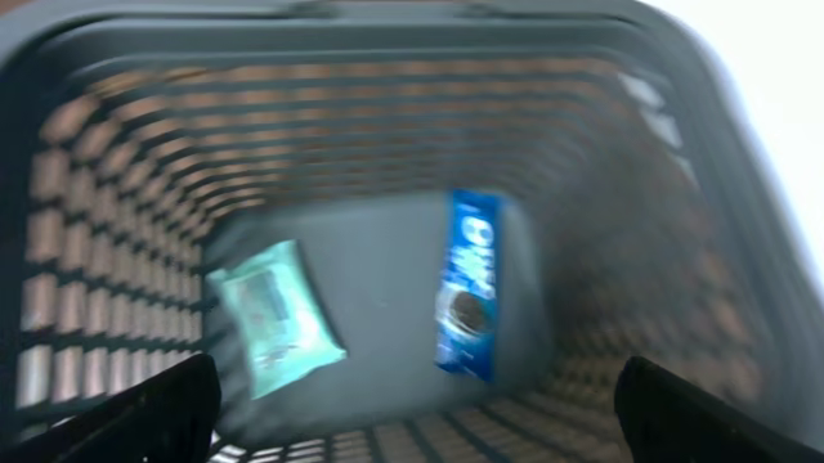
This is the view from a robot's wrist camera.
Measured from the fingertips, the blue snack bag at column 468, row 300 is thirty-five centimetres away.
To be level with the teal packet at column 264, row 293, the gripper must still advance twenty-six centimetres.
